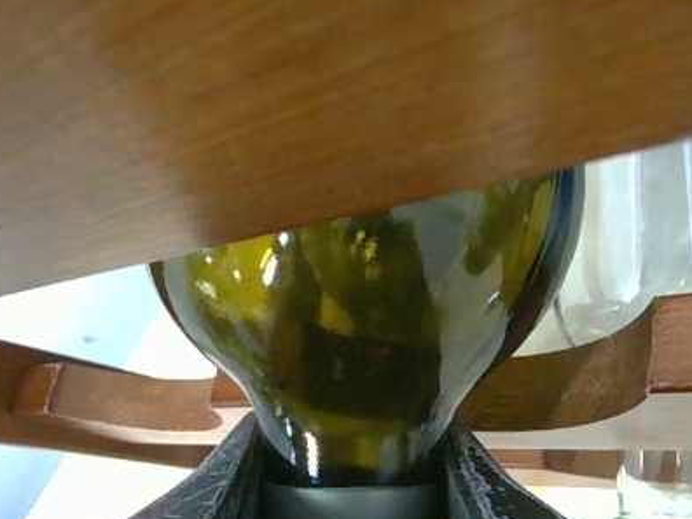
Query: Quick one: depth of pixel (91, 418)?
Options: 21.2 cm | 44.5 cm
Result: 21.2 cm
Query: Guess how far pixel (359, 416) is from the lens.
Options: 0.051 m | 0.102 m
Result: 0.102 m
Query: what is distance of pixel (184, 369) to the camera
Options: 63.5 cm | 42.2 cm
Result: 42.2 cm
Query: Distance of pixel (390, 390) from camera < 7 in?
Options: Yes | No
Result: Yes
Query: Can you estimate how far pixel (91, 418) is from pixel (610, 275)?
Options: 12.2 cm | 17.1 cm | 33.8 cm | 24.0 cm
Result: 17.1 cm
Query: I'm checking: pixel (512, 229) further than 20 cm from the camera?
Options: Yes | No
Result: No
